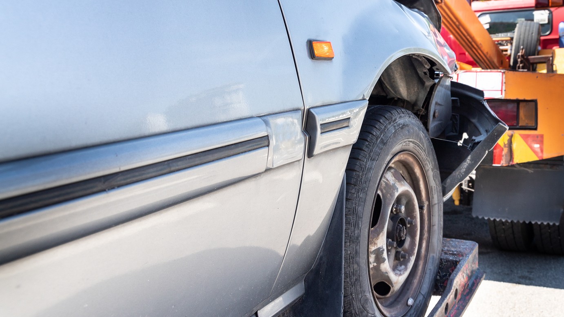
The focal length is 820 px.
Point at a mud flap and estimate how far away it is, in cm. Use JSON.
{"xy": [312, 309], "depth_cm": 160.6}
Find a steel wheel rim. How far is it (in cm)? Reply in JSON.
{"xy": [399, 235], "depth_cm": 183.8}
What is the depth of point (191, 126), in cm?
125.5
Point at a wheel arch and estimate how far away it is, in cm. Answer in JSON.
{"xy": [406, 80], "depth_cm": 198.1}
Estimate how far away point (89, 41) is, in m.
1.15
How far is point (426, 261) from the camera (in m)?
1.97
